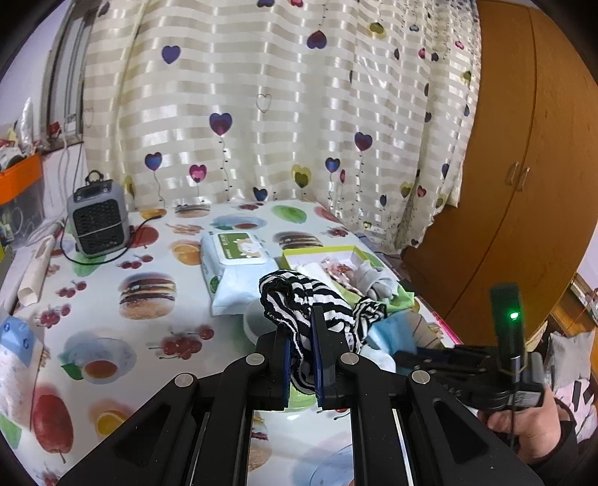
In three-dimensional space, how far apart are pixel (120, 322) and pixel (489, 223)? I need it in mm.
1144 mm
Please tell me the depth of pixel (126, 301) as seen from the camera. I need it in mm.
262 mm
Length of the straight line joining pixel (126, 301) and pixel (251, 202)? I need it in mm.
432 mm
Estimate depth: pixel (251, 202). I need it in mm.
618 mm
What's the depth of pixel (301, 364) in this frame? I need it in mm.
96 mm
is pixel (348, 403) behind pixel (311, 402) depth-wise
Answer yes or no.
no
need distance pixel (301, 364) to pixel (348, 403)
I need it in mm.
35 mm
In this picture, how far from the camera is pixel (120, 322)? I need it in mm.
232 mm
